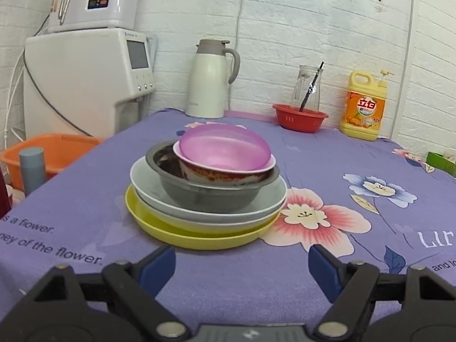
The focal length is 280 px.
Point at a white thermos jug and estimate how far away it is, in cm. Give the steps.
Position in the image: (210, 78)
Endpoints: (189, 74), (230, 82)
Apparent span = sqrt((230 - 189)^2 + (82 - 74)^2) = 42 px
Real span ≈ 13.4 cm
Distance = focal length * real span / apparent span = 280 * 13.4 / 42 = 89.3 cm
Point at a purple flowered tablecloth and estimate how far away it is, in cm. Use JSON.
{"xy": [319, 165], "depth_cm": 54.4}
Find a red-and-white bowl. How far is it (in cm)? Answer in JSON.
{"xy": [208, 173], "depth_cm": 26.0}
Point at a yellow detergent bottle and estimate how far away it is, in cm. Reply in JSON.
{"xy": [365, 106], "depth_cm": 88.1}
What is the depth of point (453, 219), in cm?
37.9
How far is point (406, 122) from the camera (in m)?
1.02
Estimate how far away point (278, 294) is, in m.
0.21
